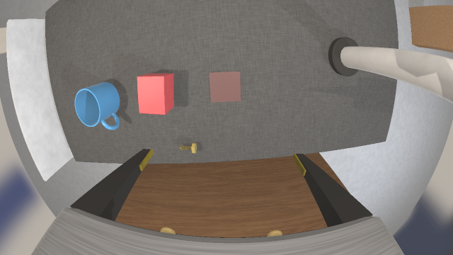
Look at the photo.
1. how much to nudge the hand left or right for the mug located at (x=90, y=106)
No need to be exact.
342 mm left
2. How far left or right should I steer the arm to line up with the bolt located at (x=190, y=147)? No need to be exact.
79 mm left
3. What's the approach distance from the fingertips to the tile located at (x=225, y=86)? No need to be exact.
~247 mm
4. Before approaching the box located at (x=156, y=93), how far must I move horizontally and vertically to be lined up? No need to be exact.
128 mm left, 9 mm up
